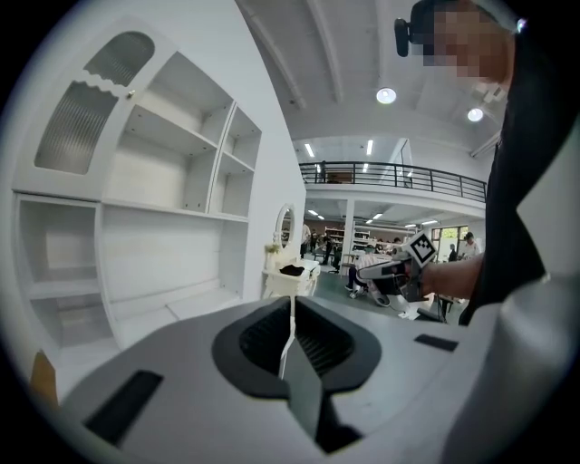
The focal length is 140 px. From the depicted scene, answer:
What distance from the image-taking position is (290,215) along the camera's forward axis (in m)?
2.017

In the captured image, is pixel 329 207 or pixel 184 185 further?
pixel 329 207

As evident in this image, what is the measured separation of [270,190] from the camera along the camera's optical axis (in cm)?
143.1

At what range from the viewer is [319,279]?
351.9cm

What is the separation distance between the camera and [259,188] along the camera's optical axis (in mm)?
1243

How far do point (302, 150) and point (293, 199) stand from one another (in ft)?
14.900

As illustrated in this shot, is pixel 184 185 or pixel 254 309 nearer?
pixel 254 309

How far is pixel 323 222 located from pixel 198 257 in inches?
214.77

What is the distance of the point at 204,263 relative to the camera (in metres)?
0.793

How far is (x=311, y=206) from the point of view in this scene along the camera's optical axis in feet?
17.424

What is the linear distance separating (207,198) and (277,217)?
1.153m

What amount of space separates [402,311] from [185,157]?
3.566m

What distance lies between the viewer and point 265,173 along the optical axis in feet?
4.283

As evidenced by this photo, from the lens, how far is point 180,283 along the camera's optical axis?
2.100 ft

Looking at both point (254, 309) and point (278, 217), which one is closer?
point (254, 309)

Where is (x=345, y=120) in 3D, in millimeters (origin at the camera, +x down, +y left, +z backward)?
(-3871, -1927, -3757)

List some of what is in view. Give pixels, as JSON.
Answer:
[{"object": "hutch", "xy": [136, 227]}]

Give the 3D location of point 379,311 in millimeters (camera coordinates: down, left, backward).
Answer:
(1441, -1624, -2022)
